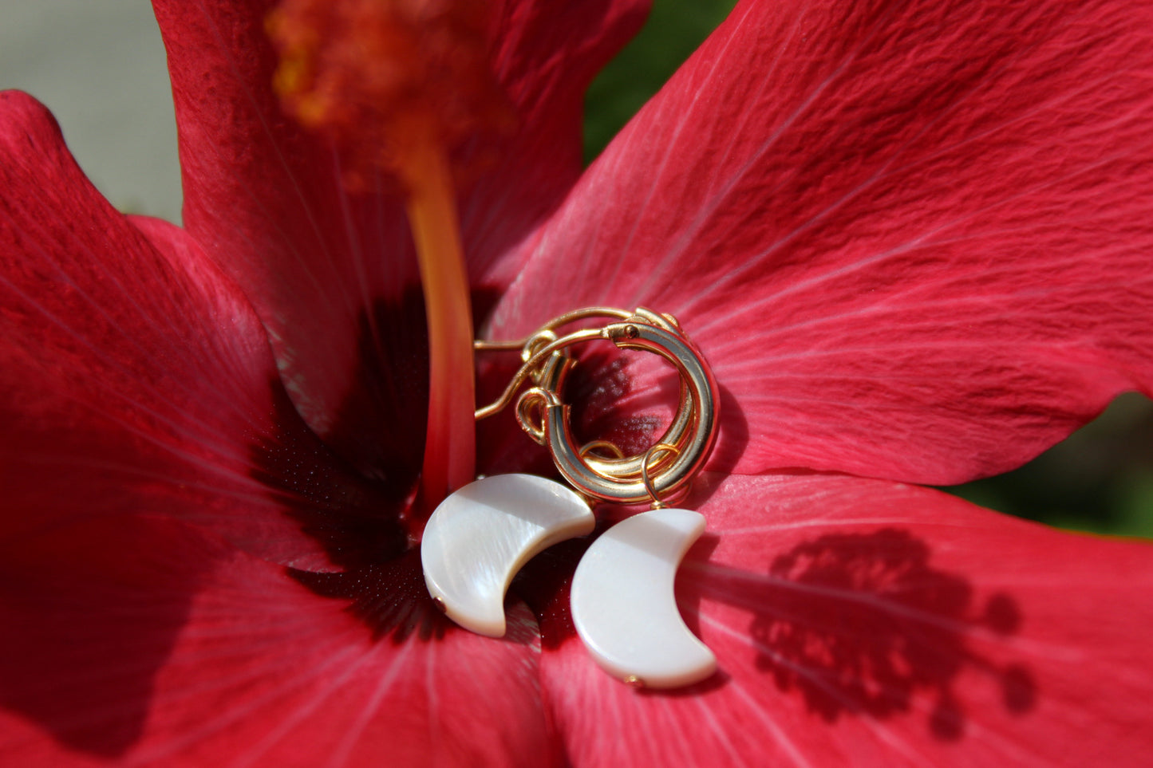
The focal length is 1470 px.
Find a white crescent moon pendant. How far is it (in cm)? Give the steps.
Pixel: (640, 601)
Edges: (633, 516), (647, 687)
Size in pixels = sqrt((647 - 633)^2 + (687 - 516)^2) = 172 px
Real size ≈ 1.3 cm
Distance = focal length * real size / size in pixels = 1470 * 1.3 / 172 = 11.1 cm
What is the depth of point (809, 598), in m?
0.113
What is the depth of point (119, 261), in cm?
11.6
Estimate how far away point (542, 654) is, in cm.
11.6
